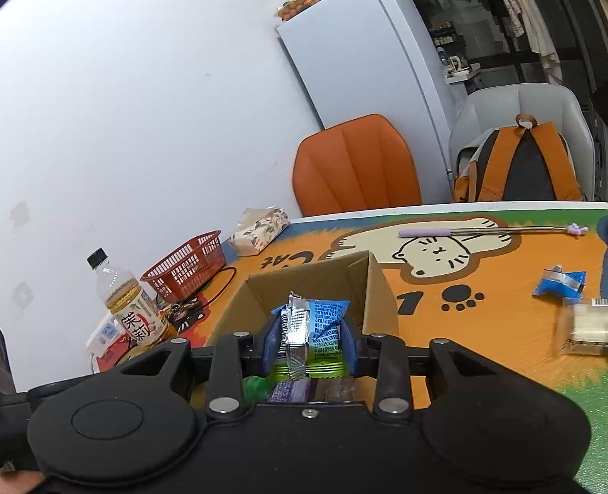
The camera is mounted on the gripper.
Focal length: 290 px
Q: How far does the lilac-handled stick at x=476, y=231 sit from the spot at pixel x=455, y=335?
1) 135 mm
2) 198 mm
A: 2) 198 mm
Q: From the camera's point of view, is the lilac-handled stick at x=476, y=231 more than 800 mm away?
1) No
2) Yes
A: 1) No
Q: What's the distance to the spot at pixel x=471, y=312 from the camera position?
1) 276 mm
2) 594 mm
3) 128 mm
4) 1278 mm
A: 1) 276 mm
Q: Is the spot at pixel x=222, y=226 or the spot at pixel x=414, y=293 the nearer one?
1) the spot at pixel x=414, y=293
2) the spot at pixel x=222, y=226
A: 1) the spot at pixel x=414, y=293
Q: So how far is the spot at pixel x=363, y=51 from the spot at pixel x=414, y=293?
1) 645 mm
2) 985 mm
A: 2) 985 mm
